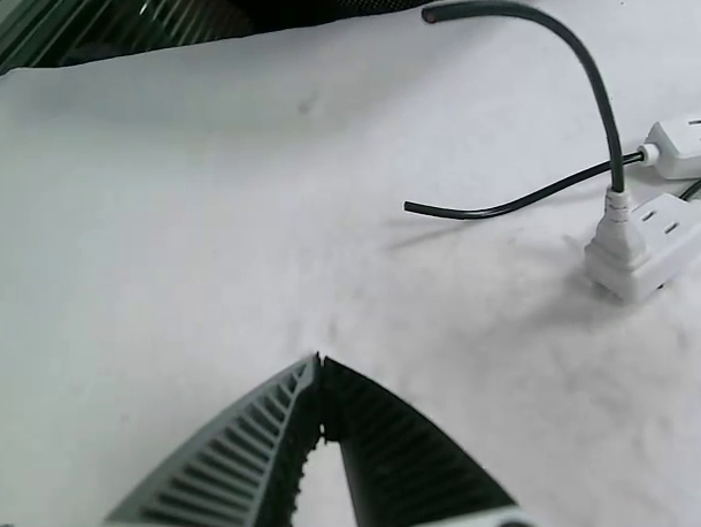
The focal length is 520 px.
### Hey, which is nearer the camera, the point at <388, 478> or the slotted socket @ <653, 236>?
point at <388, 478>

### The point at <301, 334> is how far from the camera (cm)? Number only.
26.3

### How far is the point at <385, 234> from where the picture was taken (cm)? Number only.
28.9

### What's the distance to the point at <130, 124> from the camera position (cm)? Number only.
41.7

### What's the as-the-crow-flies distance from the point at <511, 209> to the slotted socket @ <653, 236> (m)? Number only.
0.072

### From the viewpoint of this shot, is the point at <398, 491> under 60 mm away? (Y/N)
N

